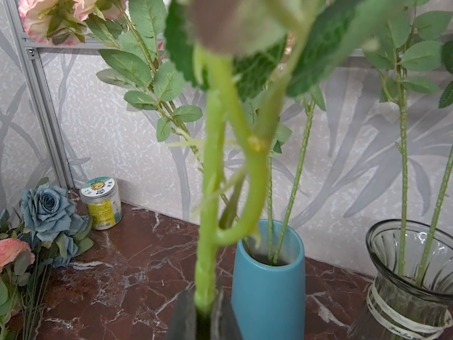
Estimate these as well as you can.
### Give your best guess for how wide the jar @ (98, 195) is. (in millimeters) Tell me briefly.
The jar @ (98, 195) is roughly 70 millimeters across.

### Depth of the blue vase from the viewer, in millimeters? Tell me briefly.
The blue vase appears at a camera distance of 301 millimeters.

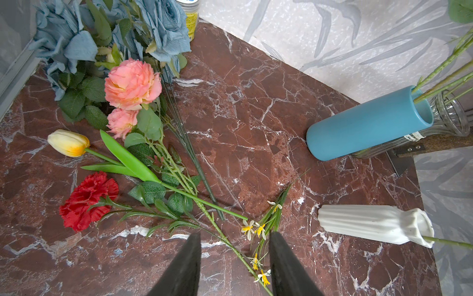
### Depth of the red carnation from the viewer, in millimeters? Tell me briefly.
The red carnation appears at a camera distance of 218 millimeters.

